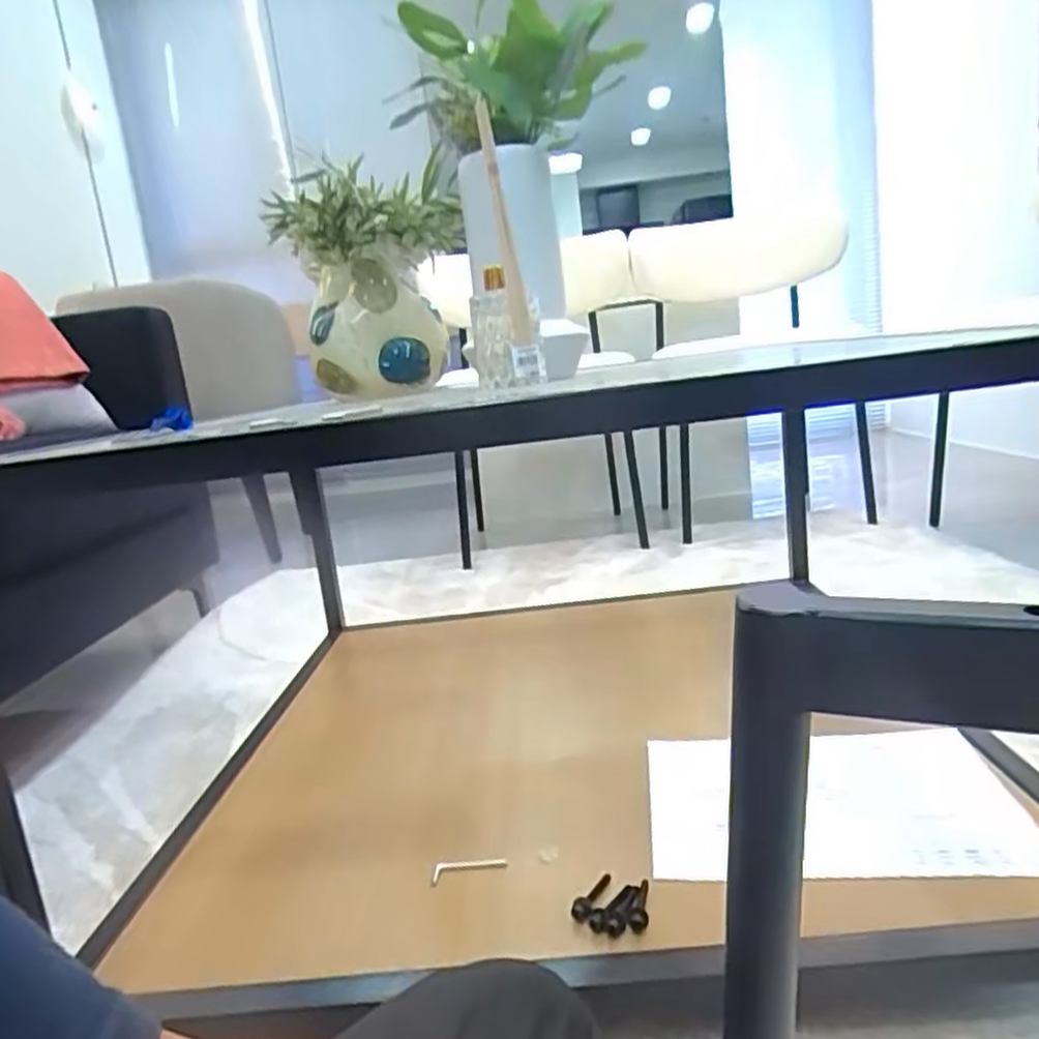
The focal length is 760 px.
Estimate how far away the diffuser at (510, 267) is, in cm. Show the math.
Edges: (475, 96), (519, 384)
Physical size ≈ 24.2 cm
Size in the image = √((519 − 475)² + (384 − 96)²) = 291 px
Distance = focal length × physical size ÷ size in the image = 760 × 24.2 ÷ 291 = 63.2 cm
